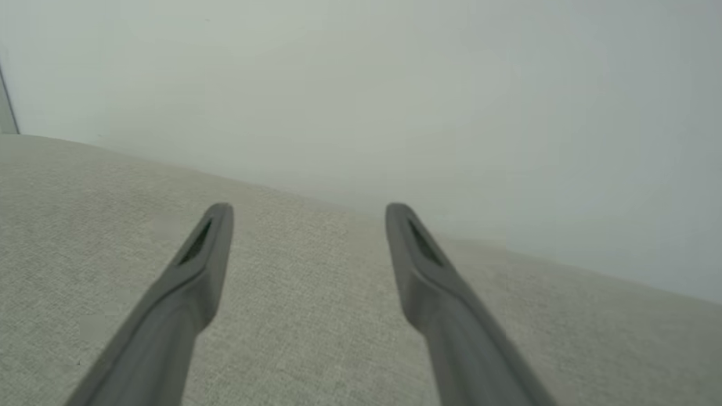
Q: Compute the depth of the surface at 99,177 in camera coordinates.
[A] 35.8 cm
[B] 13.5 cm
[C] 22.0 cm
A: [A]
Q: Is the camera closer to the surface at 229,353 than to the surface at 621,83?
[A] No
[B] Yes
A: [B]
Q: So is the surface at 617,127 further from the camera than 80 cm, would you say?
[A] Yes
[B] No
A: [B]
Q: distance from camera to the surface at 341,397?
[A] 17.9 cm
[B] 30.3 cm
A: [A]
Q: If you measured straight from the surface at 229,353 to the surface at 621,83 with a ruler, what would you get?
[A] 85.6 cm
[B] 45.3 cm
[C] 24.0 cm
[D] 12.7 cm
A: [B]
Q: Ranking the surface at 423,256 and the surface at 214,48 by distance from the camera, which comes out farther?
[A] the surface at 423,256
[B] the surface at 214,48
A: [B]
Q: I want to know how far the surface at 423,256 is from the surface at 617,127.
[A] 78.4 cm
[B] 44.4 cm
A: [B]
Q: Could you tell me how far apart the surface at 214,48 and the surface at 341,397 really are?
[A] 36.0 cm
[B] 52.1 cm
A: [B]
